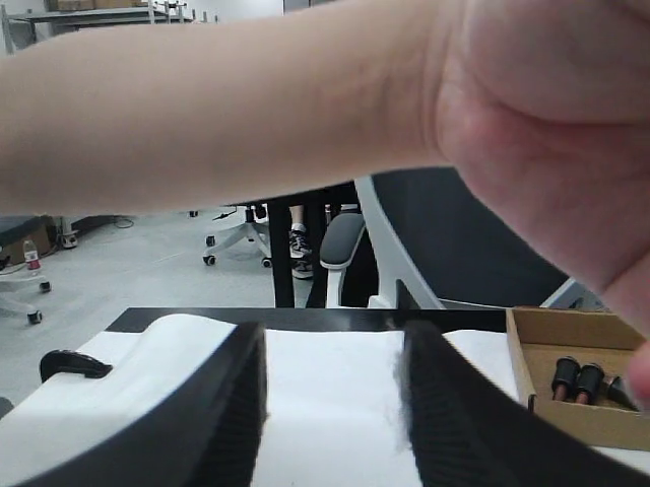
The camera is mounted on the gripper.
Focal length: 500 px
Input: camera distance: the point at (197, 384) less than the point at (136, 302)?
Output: Yes
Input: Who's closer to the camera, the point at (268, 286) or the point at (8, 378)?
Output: point at (8, 378)
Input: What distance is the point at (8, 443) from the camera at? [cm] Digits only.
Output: 42.4
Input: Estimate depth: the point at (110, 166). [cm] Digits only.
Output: 19.8
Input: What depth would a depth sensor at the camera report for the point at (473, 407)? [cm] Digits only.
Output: 8.0
